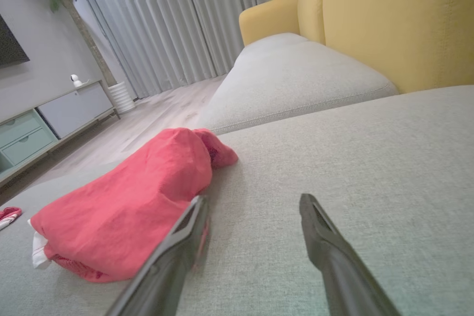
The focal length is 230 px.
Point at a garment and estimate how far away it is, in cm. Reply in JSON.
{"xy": [139, 202], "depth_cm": 17.8}
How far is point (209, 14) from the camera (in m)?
3.055
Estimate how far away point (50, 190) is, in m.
0.436
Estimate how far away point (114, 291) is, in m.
0.193
